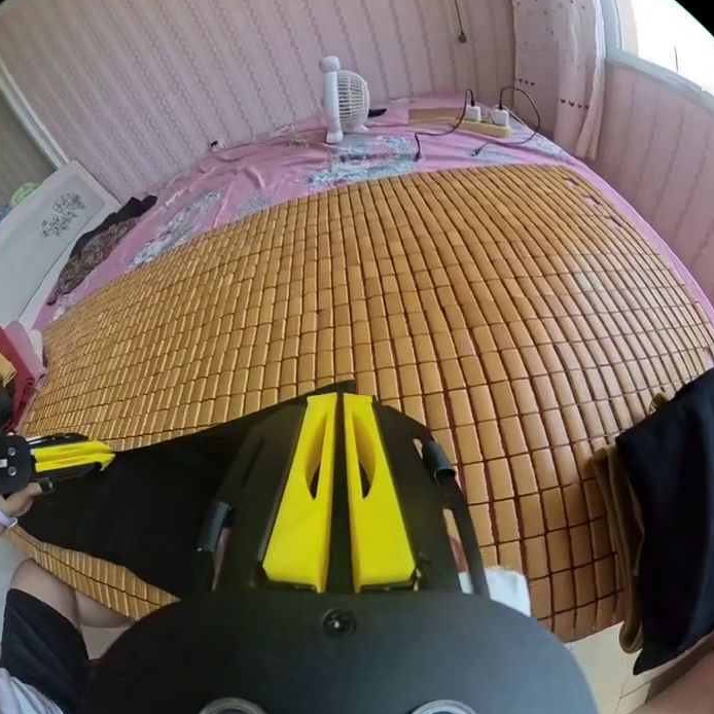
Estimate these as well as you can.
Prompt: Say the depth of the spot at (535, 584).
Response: It's 188 mm away.

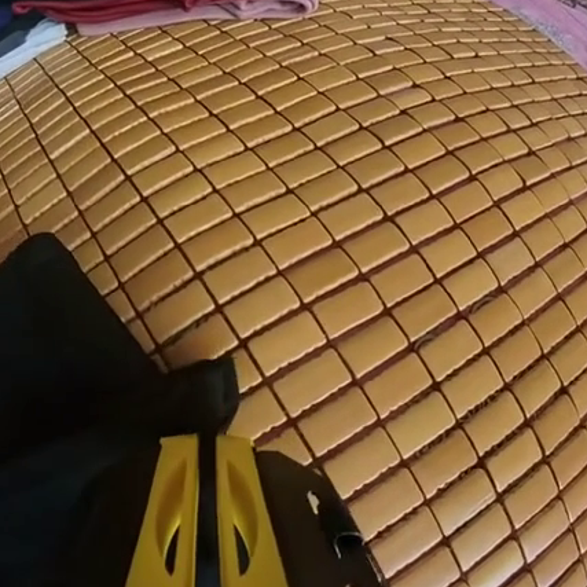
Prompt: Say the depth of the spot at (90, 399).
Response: It's 196 mm away.

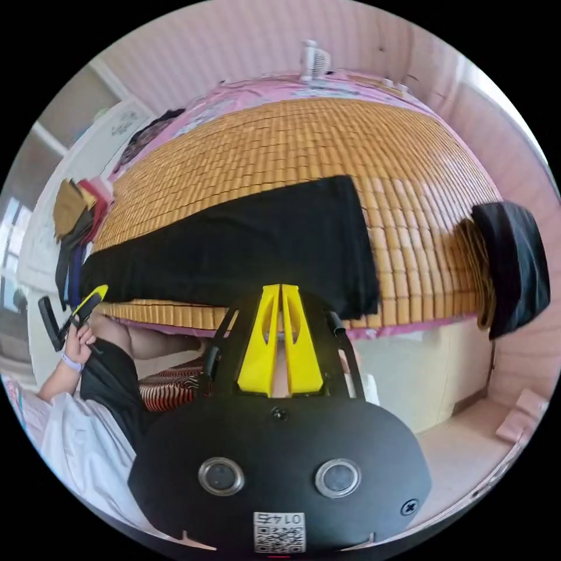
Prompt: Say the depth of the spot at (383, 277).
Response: It's 225 mm away.

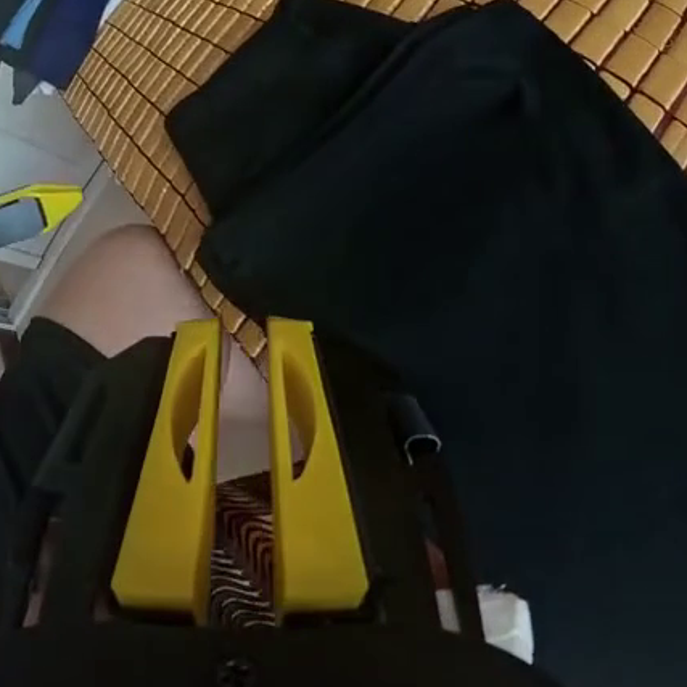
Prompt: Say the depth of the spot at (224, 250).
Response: It's 310 mm away.

